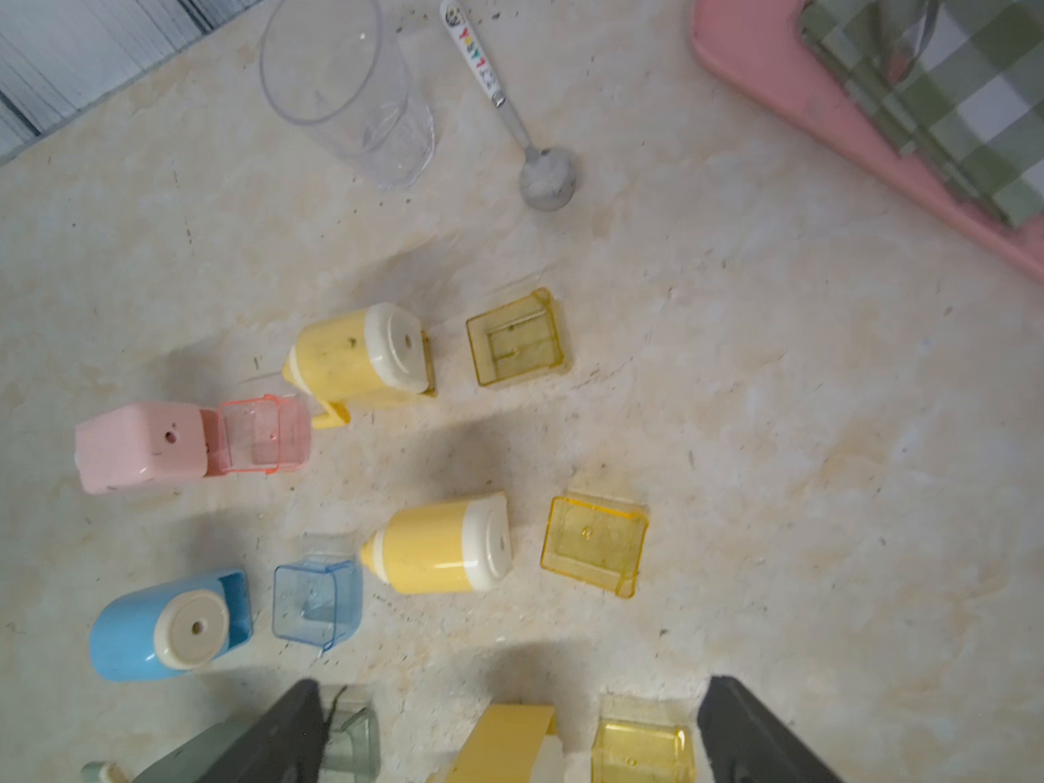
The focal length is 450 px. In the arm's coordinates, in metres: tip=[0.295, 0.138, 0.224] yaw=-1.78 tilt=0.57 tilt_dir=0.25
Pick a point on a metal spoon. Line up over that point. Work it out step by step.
Metal spoon: pixel (546, 180)
Spot straight below the gripper: (609, 517)
Error right in the image ~ -0.039 m
Error up in the image ~ 0.209 m
Image right, in the arm's axes = (cos(yaw), sin(yaw)) = (cos(-1.78), sin(-1.78)) = (-0.208, -0.978)
Image up, in the arm's axes = (-sin(yaw), cos(yaw)) = (0.978, -0.208)
Move = error right * image right + error up * image up = -0.039 * (-0.208, -0.978) + 0.209 * (0.978, -0.208) = (0.213, -0.005) m
New position = tip + move = (0.295, 0.138) + (0.213, -0.005) = (0.508, 0.133) m
Distance to move = sqrt(0.213**2 + (-0.005)**2) = 0.213 m
Lined up to begin with (within 0.02 m)? 0.213 >= 0.02, so no
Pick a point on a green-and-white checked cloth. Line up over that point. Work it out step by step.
Green-and-white checked cloth: pixel (1031, 102)
Spot straight below the gripper: (609, 517)
Error right in the image ~ 0.218 m
Error up in the image ~ 0.212 m
Image right, in the arm's axes = (cos(yaw), sin(yaw)) = (cos(-1.78), sin(-1.78)) = (-0.208, -0.978)
Image up, in the arm's axes = (-sin(yaw), cos(yaw)) = (0.978, -0.208)
Move = error right * image right + error up * image up = 0.218 * (-0.208, -0.978) + 0.212 * (0.978, -0.208) = (0.162, -0.257) m
New position = tip + move = (0.295, 0.138) + (0.162, -0.257) = (0.457, -0.119) m
Distance to move = sqrt(0.162**2 + (-0.257)**2) = 0.304 m
Lined up to begin with (within 0.02 m)? 0.304 >= 0.02, so no
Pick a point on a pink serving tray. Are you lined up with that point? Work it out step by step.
Pink serving tray: pixel (789, 85)
Spot straight below the gripper: (609, 517)
Error right in the image ~ 0.110 m
Error up in the image ~ 0.249 m
Image right, in the arm's axes = (cos(yaw), sin(yaw)) = (cos(-1.78), sin(-1.78)) = (-0.208, -0.978)
Image up, in the arm's axes = (-sin(yaw), cos(yaw)) = (0.978, -0.208)
Move = error right * image right + error up * image up = 0.110 * (-0.208, -0.978) + 0.249 * (0.978, -0.208) = (0.221, -0.159) m
New position = tip + move = (0.295, 0.138) + (0.221, -0.159) = (0.516, -0.021) m
Distance to move = sqrt(0.221**2 + (-0.159)**2) = 0.272 m
Lined up (within 0.02 m)? 0.272 >= 0.02, so no
